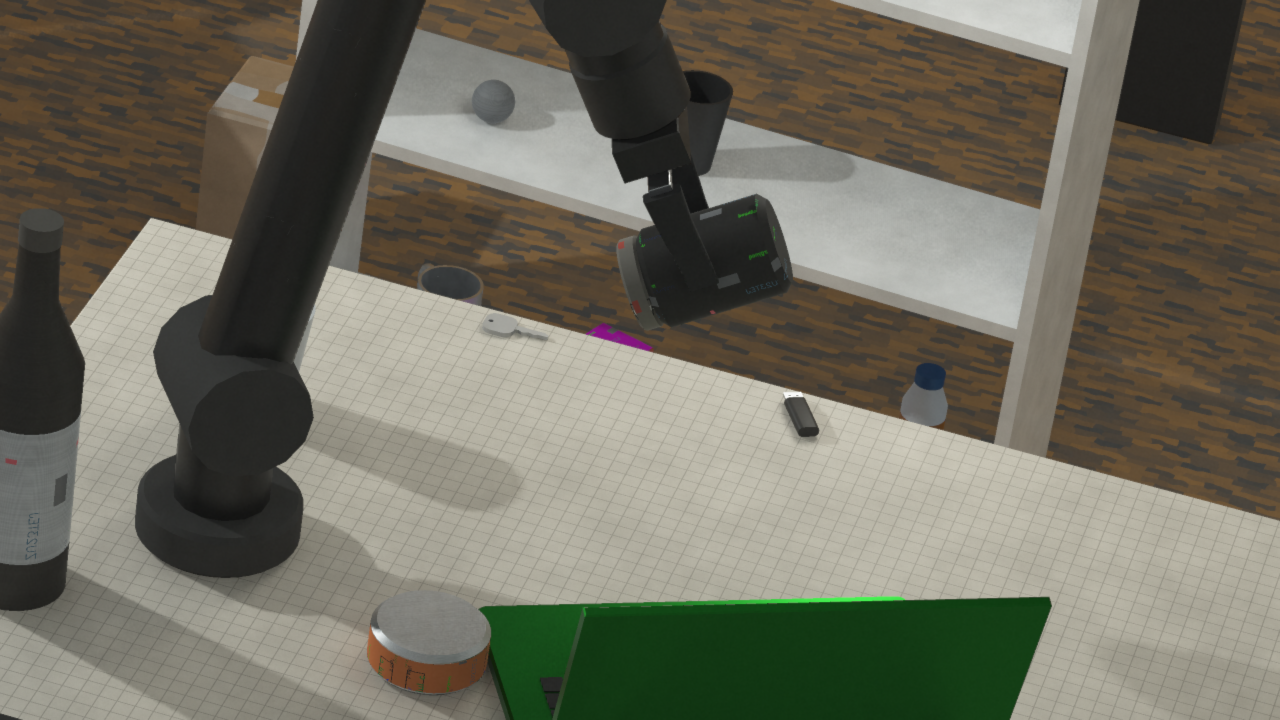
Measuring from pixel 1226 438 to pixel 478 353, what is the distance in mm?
1635

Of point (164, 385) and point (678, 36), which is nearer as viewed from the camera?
point (164, 385)

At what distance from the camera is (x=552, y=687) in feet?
12.612

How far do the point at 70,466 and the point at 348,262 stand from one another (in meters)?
1.848

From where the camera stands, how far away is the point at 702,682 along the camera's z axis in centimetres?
367.5

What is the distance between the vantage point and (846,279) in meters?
5.235

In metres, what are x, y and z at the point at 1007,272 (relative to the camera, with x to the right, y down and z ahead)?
(0.354, -0.084, 5.283)

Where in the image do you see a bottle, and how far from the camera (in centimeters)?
[37, 421], 377.3 centimeters

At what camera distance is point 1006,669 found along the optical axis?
3.724 m

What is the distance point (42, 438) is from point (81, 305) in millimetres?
1833

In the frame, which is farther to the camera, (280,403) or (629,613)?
(280,403)

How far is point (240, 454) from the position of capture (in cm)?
387.5

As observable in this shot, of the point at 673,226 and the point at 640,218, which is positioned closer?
the point at 673,226

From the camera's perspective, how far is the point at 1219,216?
605.2 cm

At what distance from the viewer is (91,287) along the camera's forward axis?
5.636 metres

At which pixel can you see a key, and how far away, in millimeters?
[508,327], 4244 millimeters

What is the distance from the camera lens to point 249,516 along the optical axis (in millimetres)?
3931

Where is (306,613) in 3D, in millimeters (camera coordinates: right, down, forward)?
(-237, 180, 3902)

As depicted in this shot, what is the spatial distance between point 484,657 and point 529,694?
0.043 m
